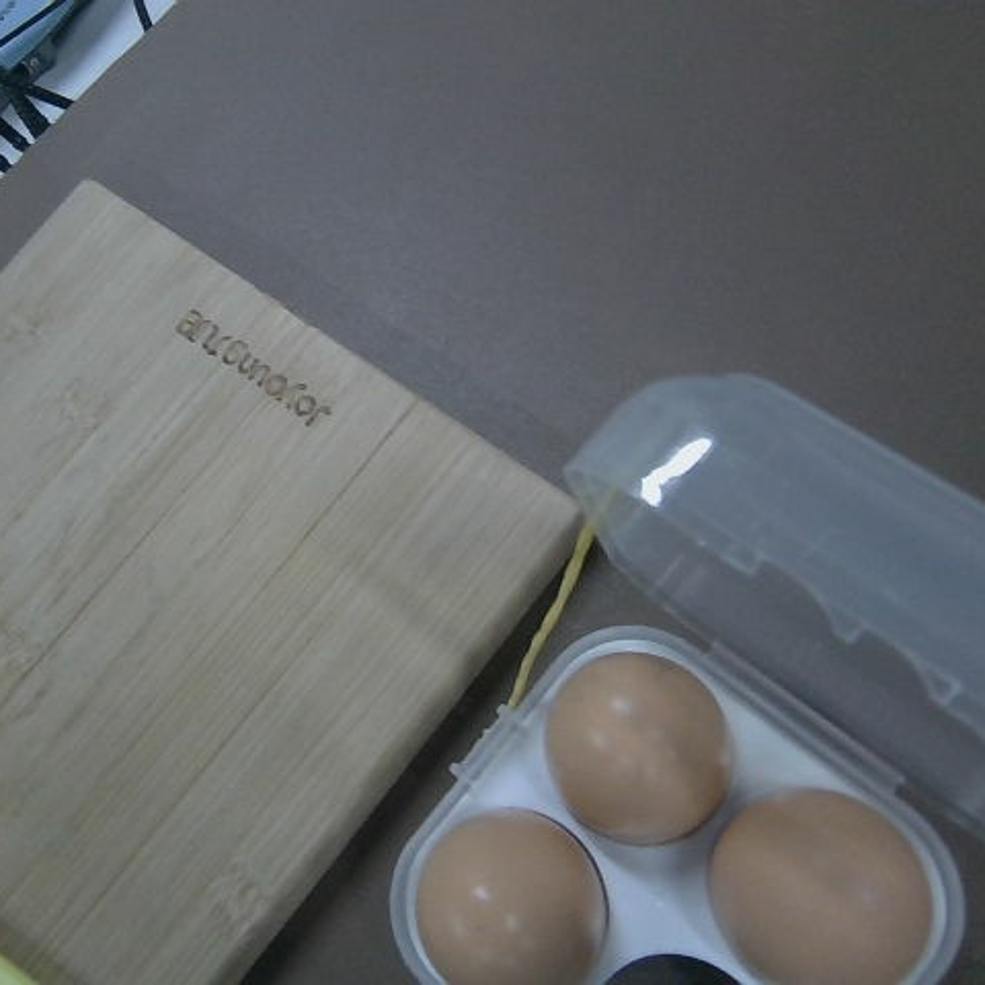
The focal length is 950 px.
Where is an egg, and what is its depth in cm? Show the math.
Pixel: (509, 891)
Edges: (417, 896), (604, 896)
Span in the image = 604 − 417 = 187 px
True span ≈ 4.2 cm
Depth = focal length × true span / span in the image = 950 × 4.2 / 187 = 21.3 cm
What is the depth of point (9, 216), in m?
0.40
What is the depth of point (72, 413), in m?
0.34
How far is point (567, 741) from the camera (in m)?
0.22
